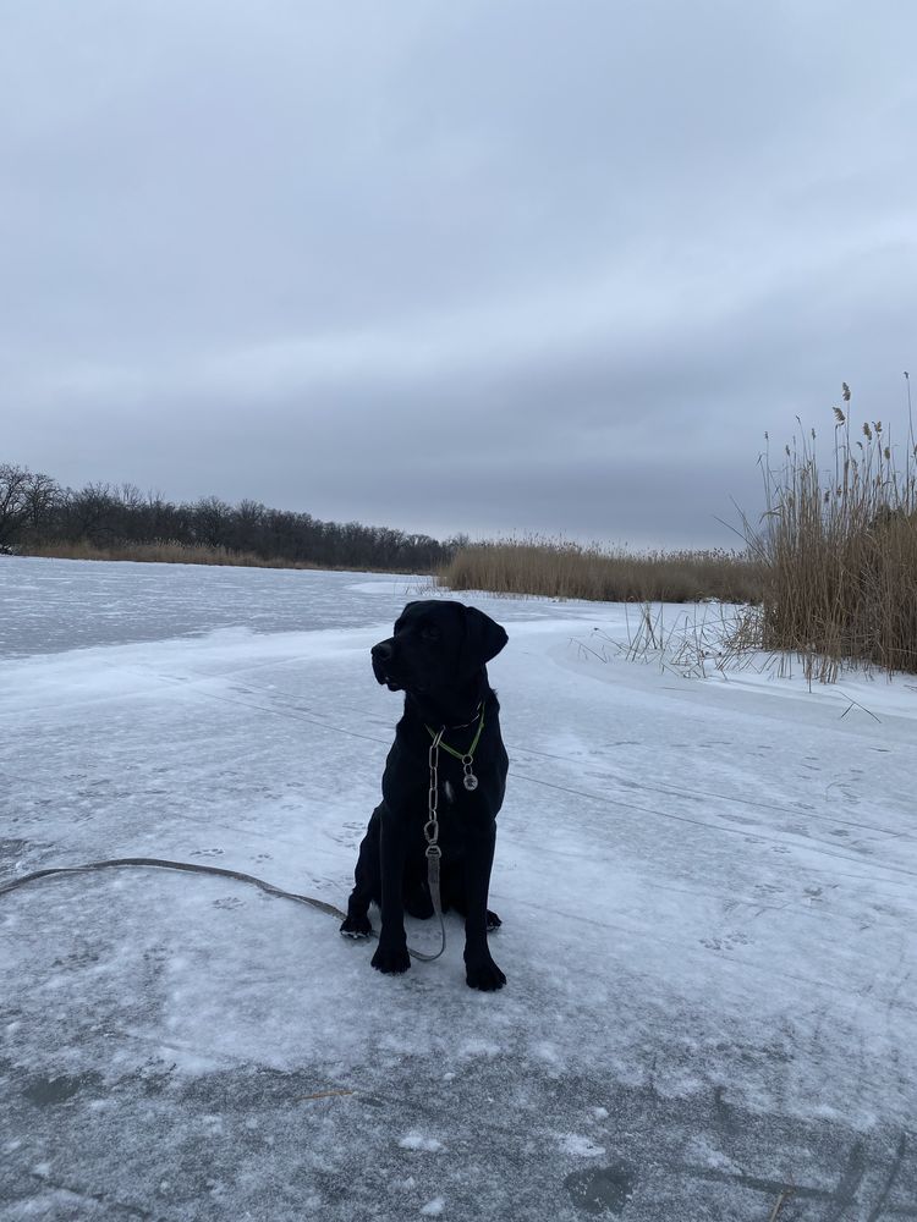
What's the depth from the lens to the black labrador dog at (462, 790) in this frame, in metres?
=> Depth: 1.811 m.
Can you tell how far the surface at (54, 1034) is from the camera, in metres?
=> 1.529 m.
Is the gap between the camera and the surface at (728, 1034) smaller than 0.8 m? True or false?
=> False.
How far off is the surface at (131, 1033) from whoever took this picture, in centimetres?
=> That's 154.1 cm.
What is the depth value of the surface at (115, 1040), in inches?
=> The camera is 59.9 in from the surface at (115, 1040).
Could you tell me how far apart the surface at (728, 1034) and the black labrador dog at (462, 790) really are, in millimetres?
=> I'd say 640 mm.
